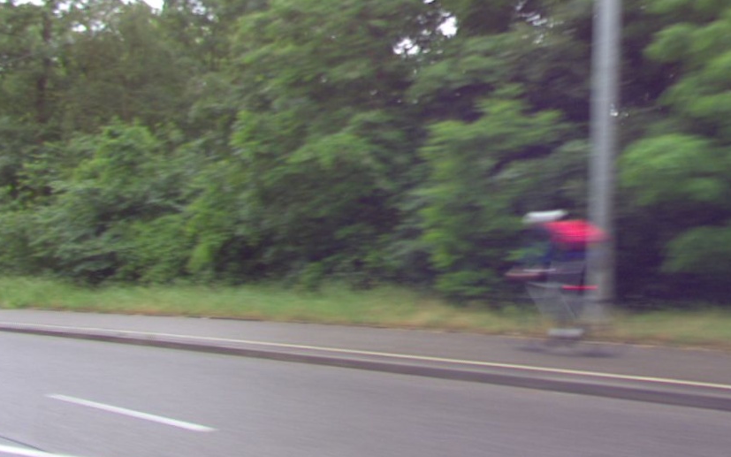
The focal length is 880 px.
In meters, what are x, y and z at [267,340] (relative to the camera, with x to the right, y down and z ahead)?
(-1.47, 1.70, 14.32)

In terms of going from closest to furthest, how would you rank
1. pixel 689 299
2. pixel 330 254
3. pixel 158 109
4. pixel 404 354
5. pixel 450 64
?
pixel 404 354
pixel 689 299
pixel 450 64
pixel 330 254
pixel 158 109

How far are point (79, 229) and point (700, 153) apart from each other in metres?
21.6

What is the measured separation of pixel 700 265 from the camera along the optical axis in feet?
38.4

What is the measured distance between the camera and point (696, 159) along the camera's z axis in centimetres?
1088

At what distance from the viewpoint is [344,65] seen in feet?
67.1

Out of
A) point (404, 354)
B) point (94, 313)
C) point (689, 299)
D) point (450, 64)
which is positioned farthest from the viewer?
point (94, 313)

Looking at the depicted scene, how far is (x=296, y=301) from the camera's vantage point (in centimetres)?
1709

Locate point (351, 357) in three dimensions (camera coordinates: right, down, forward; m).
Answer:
(-0.15, 1.59, 11.43)

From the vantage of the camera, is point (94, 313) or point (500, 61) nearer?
point (500, 61)

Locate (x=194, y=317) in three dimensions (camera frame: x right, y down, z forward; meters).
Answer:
(-3.52, 1.85, 19.75)

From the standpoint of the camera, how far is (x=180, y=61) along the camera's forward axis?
41.2m

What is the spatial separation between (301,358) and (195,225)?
11.8 meters

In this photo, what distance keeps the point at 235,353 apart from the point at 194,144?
23.3 meters

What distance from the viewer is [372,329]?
15142 millimetres

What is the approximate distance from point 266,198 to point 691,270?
12179 millimetres

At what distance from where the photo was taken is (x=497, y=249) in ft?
49.4

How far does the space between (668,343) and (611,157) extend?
12.8ft

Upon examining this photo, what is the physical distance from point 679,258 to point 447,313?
4.47m

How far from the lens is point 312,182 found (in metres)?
22.6

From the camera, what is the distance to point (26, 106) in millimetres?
40650

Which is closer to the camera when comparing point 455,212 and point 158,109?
point 455,212

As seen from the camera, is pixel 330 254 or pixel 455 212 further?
pixel 330 254
